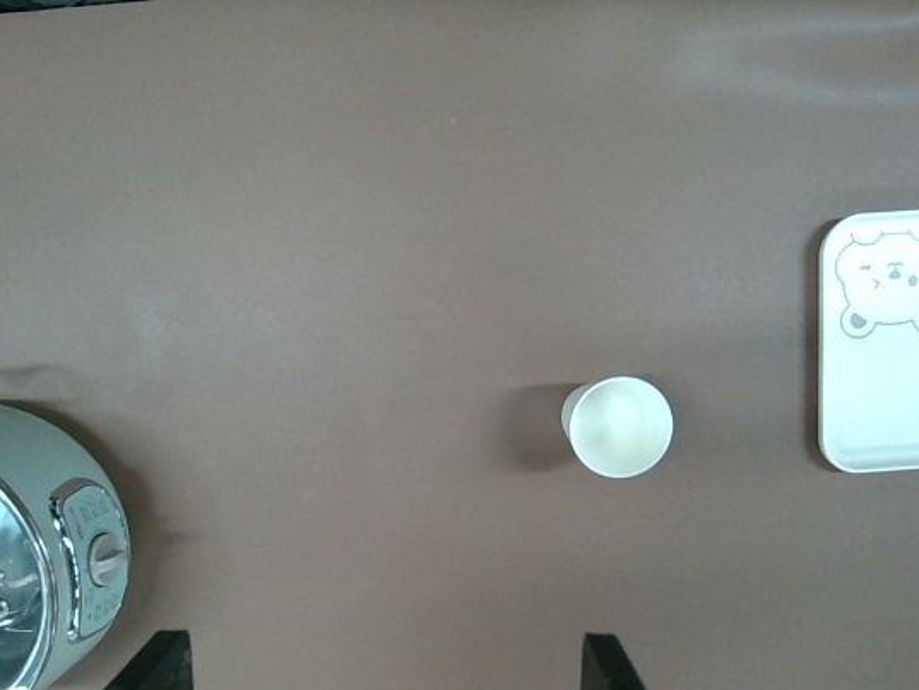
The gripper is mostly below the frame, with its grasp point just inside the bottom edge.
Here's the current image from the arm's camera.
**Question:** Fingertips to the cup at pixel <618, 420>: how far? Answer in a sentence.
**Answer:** The cup at pixel <618, 420> lies roughly 40cm from the fingertips.

